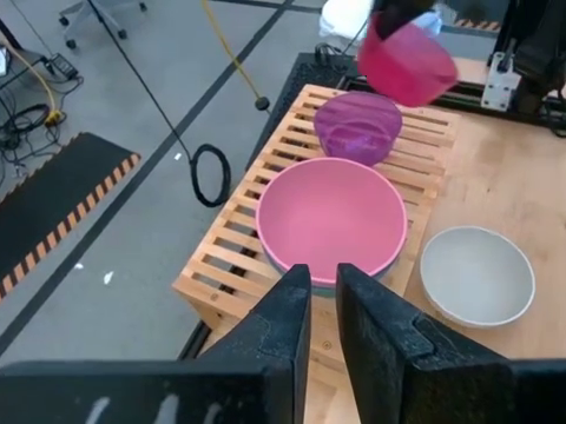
As the crow flies, the surface at (70, 139) to the surface at (192, 150) is 0.78 meters.
Comparing the surface at (107, 253) and the surface at (192, 150), the more distant object is the surface at (192, 150).
Of the surface at (184, 24) and the surface at (39, 191), the more distant from the viewpoint is the surface at (184, 24).
